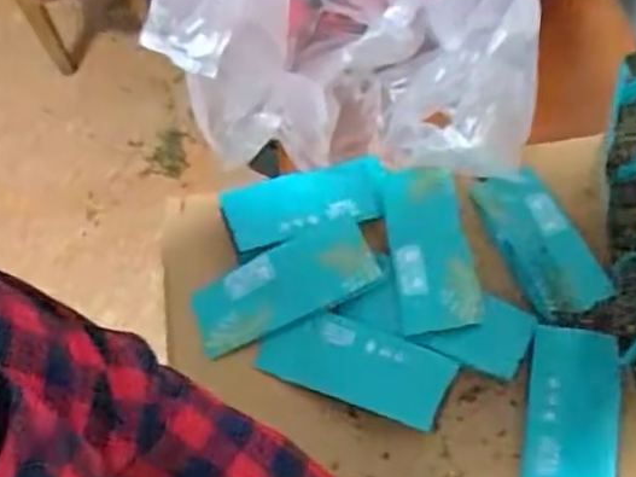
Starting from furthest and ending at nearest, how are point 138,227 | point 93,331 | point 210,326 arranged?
point 138,227 > point 210,326 > point 93,331

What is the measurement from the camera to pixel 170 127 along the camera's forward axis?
1445 mm

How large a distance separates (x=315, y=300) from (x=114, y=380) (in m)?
0.206

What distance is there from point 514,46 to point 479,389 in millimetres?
242

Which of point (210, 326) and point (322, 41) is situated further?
point (322, 41)

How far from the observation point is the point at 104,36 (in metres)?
1.557

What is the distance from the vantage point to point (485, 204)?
1.920 ft

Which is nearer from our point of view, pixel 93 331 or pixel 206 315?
pixel 93 331

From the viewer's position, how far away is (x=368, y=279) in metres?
0.532

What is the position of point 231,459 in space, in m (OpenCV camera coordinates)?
(-0.044, 0.111, 0.385)

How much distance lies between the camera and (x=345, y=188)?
58.2cm

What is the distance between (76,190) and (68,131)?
12.6 cm

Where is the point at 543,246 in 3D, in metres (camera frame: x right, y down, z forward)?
(0.161, 0.006, 0.547)

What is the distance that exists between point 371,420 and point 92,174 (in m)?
1.056

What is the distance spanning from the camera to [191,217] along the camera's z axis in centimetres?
59.7

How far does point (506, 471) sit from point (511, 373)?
61 millimetres

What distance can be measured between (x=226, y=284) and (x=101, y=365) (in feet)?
0.658

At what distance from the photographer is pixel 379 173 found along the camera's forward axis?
1.919ft

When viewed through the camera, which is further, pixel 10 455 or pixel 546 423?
pixel 546 423

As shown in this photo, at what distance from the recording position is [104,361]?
0.349 meters

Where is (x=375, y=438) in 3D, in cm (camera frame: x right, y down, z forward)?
(3.8, 13.2, 50.5)

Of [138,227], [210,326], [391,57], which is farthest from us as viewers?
[138,227]

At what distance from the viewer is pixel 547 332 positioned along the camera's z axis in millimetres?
502
